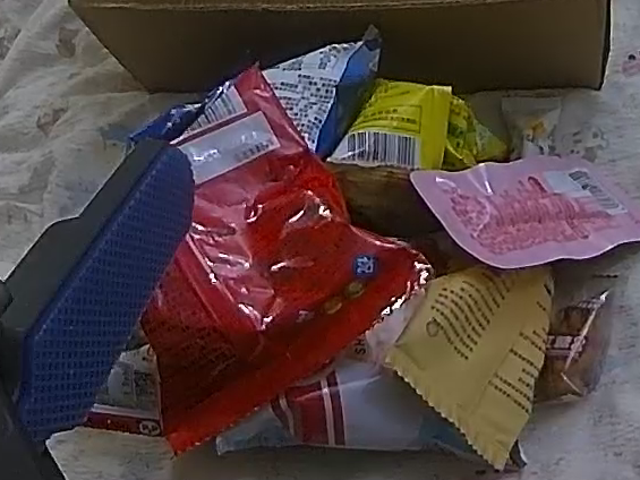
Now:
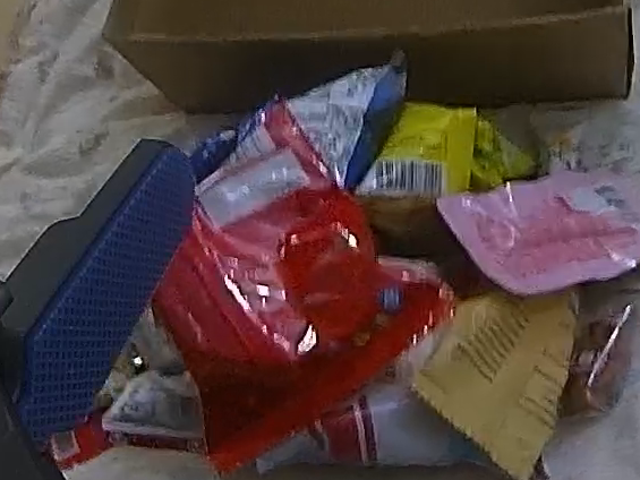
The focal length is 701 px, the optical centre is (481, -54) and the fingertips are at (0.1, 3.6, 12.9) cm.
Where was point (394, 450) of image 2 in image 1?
[363, 431]
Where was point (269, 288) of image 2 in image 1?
[235, 254]
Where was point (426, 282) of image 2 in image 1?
[402, 250]
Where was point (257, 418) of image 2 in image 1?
[217, 393]
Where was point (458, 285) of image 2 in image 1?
[432, 260]
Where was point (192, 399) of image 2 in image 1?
[148, 374]
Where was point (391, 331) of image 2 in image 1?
[364, 300]
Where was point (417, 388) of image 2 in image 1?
[390, 364]
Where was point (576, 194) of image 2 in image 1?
[550, 176]
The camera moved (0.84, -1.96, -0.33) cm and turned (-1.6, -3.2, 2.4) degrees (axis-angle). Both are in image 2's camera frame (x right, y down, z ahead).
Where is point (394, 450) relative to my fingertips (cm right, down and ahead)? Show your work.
Same point in image 1: (363, 431)
Lens distortion: too large to triangulate
Depth by eye ≈ 18.7 cm
Right of the camera ≈ -2.9 cm
Down from the camera ≈ 16.7 cm
From the fingertips = (right, down, depth) - fingertips = (-2.9, 16.7, 18.7) - (0.1, 3.6, 12.9) = (-3.0, 13.1, 5.8) cm
Between the fingers? no
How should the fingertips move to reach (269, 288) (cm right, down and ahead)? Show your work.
Same point in image 1: (235, 254)
Lens distortion: too large to triangulate
Depth by eye ≈ 20.3 cm
Right of the camera ≈ -7.0 cm
Down from the camera ≈ 11.3 cm
From the fingertips = (right, down, depth) - fingertips = (-7.0, 11.3, 20.3) - (0.1, 3.6, 12.9) = (-7.1, 7.7, 7.4) cm
Between the fingers? no
